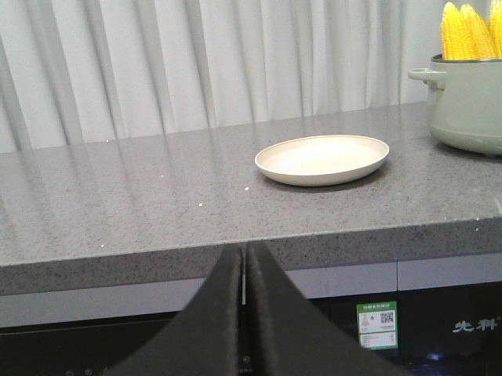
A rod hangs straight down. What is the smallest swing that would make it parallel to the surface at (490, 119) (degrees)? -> 3°
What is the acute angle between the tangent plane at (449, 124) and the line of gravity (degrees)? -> 0°
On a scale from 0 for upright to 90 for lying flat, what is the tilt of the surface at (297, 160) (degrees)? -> 82°
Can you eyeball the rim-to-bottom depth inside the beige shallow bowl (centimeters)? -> 2.2 centimetres
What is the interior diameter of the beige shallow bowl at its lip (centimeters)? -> 18.7 centimetres
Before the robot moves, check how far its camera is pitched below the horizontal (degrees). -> 21°
